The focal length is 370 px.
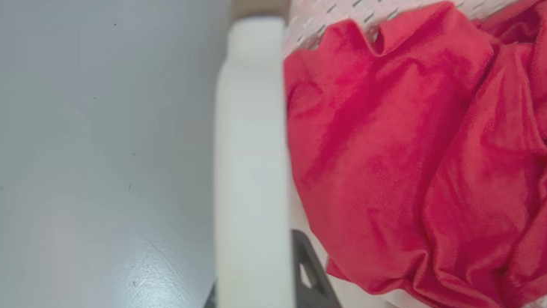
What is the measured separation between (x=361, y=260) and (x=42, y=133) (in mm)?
177

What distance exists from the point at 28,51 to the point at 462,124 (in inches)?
8.64

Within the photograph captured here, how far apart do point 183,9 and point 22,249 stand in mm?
153

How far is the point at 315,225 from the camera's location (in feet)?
0.619

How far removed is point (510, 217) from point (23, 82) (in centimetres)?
24.5

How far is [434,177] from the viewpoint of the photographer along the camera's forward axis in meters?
0.179

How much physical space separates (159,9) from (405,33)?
12.6 centimetres

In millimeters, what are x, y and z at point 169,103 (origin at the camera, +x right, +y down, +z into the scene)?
(-56, -26, 198)

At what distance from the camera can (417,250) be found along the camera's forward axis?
0.578 ft

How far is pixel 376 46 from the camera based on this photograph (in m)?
0.180

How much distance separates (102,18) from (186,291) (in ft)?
0.498

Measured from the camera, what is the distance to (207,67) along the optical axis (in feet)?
0.668

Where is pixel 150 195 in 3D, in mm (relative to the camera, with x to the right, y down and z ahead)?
(-67, 23, 197)

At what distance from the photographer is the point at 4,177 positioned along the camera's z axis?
185 millimetres

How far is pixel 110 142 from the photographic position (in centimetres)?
19.4

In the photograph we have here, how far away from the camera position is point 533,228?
156 mm

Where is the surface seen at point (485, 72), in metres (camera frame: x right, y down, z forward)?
(0.104, -0.040, 0.181)

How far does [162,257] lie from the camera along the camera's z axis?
0.646 feet
